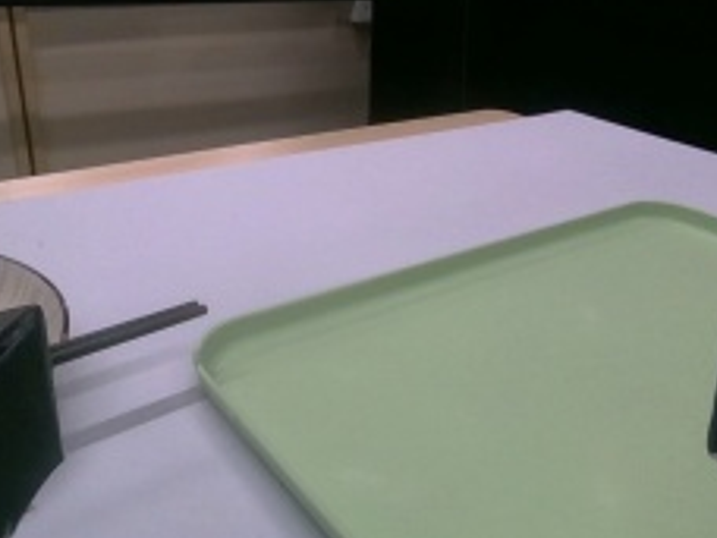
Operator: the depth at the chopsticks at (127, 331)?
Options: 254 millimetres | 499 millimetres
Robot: 254 millimetres
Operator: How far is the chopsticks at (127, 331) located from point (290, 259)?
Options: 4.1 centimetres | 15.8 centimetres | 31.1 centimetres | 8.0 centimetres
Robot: 15.8 centimetres
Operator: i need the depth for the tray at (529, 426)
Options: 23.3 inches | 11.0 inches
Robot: 11.0 inches
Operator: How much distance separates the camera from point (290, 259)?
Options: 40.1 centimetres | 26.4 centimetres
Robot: 40.1 centimetres
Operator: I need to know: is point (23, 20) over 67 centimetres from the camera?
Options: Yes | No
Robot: Yes
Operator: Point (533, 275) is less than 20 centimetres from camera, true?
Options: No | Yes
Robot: No
